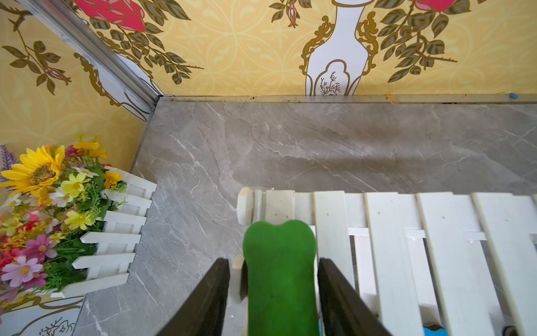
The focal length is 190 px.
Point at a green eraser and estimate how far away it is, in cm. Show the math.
Pixel: (280, 276)
Endpoints: (247, 279), (313, 277)
Size in the image = sqrt((313 - 247)**2 + (279 - 277)**2) = 66 px
Physical size ~ 3.1 cm
Depth = focal length * physical size / size in the image = 190 * 3.1 / 66 = 8.9 cm
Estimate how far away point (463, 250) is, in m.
0.104
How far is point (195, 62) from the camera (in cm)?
45.4
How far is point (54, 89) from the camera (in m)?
0.369
